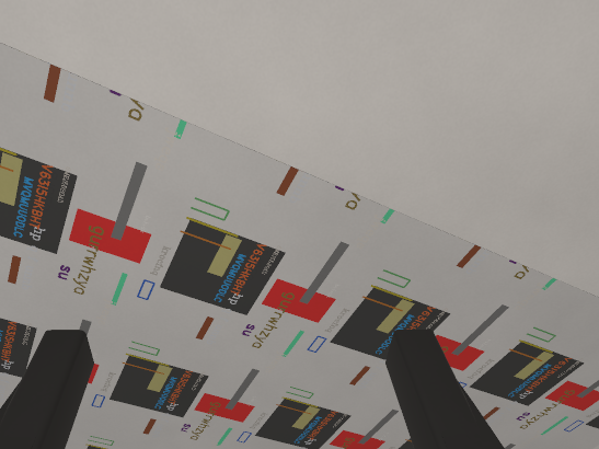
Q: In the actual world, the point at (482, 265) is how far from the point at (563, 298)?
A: 3.8 cm
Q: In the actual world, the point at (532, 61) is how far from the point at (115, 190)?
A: 11.9 cm
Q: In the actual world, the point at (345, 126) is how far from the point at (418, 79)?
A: 2.2 cm
